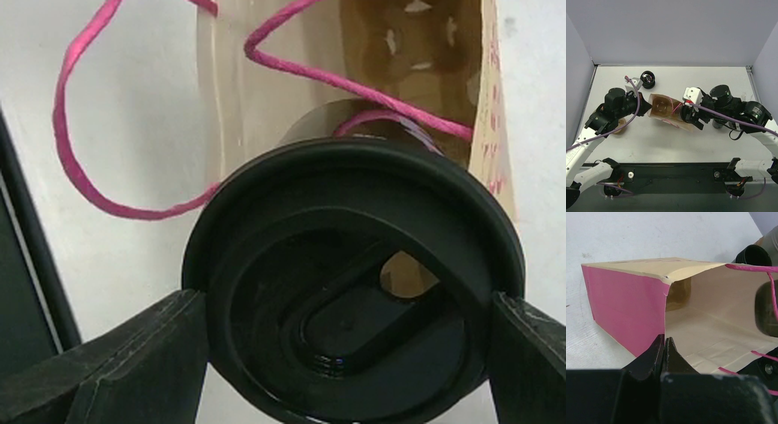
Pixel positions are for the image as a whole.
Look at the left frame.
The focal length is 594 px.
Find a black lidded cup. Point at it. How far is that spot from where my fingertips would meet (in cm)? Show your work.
Where the fingertips would meet: pixel (336, 278), depth ≈ 14.9 cm
Black lidded cup: pixel (352, 229), depth ≈ 13.2 cm
Forward = object depth - fingertip depth = 13.2 - 14.9 = -1.7 cm
Right of the fingertips ≈ 0.4 cm
Down from the fingertips ≈ -1.3 cm
Distance = sqrt(forward^2 + right^2 + down^2) = sqrt((-1.7)^2 + 0.4^2 + (-1.3)^2) = 2.2 cm
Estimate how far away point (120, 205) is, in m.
0.449
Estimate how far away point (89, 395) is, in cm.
7.9
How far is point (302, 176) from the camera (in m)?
0.139
